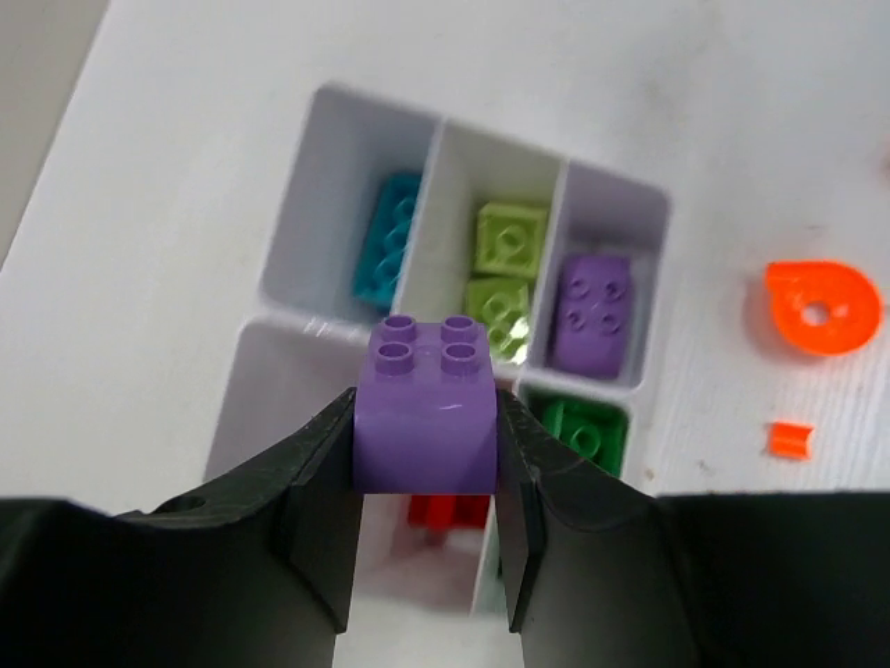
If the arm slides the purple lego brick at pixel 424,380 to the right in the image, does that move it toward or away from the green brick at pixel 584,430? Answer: toward
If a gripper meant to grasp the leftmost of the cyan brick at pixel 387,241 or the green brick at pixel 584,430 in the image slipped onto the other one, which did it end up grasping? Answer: the green brick
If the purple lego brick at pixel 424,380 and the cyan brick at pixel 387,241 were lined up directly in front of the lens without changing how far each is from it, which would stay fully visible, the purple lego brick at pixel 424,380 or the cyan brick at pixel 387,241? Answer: the purple lego brick
